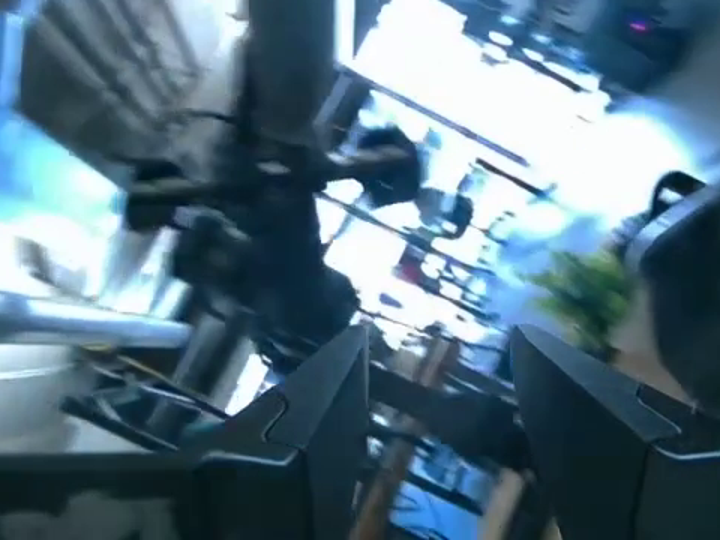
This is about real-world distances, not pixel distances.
the spot at (554, 291) / the spot at (390, 42) distance: 3.82 m
line length the spot at (671, 305) to the spot at (447, 60): 3.85 m
front-most of the spot at (674, 159), the spot at (447, 60): the spot at (674, 159)
depth reading for the spot at (554, 291): 0.53 m
the spot at (390, 42) z distance from camera: 3.88 m
